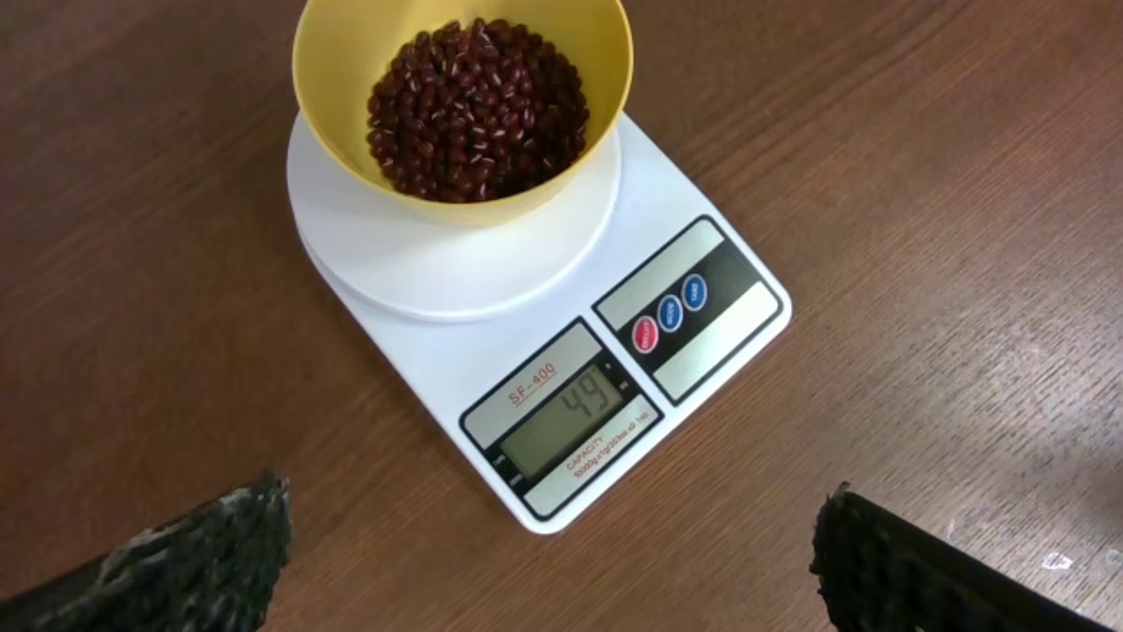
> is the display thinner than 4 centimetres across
yep
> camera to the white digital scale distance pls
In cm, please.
24.2 centimetres
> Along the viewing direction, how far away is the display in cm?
23.9 centimetres
